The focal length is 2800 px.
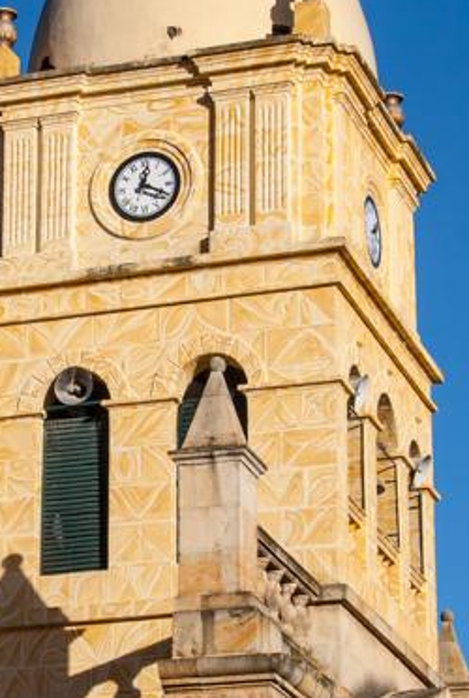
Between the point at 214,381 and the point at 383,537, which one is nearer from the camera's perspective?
the point at 214,381

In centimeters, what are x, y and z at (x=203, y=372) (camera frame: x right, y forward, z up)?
(-32, 2933, -25)

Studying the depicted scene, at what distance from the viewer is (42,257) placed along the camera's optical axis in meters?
30.3

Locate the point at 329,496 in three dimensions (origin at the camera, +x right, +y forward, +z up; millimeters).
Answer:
(956, 28398, -1489)

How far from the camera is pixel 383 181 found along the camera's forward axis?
3234 centimetres

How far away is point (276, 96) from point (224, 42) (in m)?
1.10

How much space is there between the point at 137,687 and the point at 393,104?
27.8ft

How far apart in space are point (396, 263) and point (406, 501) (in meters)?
2.87

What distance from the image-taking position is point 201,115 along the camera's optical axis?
30.4 m

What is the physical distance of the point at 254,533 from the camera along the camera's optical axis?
24075mm

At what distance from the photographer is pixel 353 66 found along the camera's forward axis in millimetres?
30590

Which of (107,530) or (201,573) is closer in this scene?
(201,573)

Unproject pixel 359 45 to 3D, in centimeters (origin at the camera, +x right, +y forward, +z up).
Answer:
(141, 3194, 344)

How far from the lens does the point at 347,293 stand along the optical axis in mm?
29590

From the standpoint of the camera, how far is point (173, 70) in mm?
30436

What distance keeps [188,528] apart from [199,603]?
709mm

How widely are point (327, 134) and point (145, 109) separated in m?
2.02

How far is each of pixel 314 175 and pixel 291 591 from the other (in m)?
5.55

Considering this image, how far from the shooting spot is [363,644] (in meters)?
27.9

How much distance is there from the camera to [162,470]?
28914 mm
